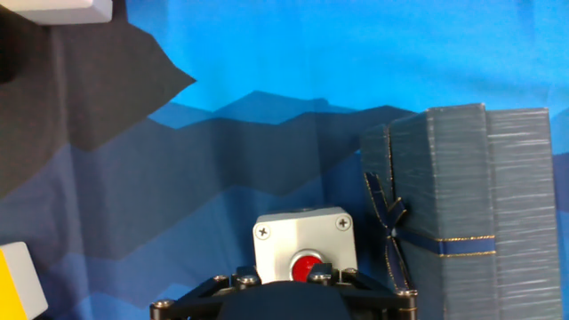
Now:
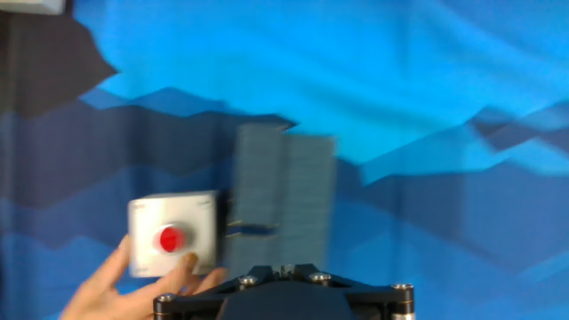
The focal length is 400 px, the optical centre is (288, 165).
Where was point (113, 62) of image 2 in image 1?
[185, 70]
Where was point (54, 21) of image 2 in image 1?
[105, 30]
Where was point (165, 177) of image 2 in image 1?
[265, 198]
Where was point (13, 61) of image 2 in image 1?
[62, 84]
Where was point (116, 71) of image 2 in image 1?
[192, 80]
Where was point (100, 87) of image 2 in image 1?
[173, 102]
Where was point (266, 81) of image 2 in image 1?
[370, 68]
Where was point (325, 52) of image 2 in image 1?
[437, 25]
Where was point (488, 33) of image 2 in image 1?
out of view
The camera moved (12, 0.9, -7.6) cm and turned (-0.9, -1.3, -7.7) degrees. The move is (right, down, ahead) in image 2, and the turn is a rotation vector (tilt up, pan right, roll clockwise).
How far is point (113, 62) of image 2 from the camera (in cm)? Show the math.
In image 1: (185, 70)
Lens distortion: small
Without the rotation = (185, 70) rotated by (0.9, 1.3, 7.7) degrees = (208, 52)
Disparity in x = 208 - 113 = 95 px
Pixels from centre = 208 - 288 = -80 px
Depth = (focal length * move right - pixels from centre * move ahead) / disparity = (400 * 12 - (-80) * (-7.6)) / 95 = (4800 - 608) / 95 = 4192 / 95 = 44.1 cm
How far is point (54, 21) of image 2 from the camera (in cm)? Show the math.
In image 1: (105, 30)
Lens distortion: small
Without the rotation = (105, 30) rotated by (0.9, 1.3, 7.7) degrees = (135, 2)
Disparity in x = 135 - 54 = 81 px
Pixels from centre = 135 - 288 = -153 px
Depth = (focal length * move right - pixels from centre * move ahead) / disparity = (400 * 12 - (-153) * (-7.6)) / 81 = (4800 - 1162.8) / 81 = 3637.2 / 81 = 44.9 cm
